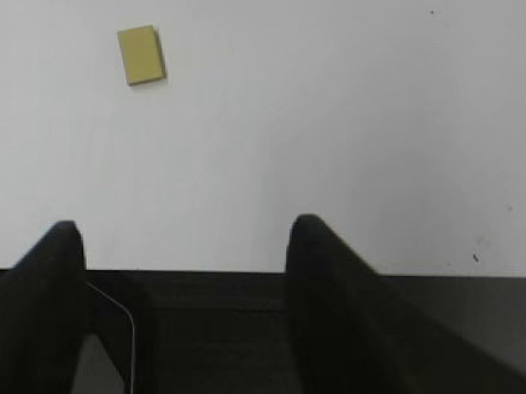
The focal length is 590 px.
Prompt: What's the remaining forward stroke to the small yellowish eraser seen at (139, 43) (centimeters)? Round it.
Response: 23 centimeters

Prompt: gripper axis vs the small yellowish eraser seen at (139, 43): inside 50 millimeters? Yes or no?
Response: yes

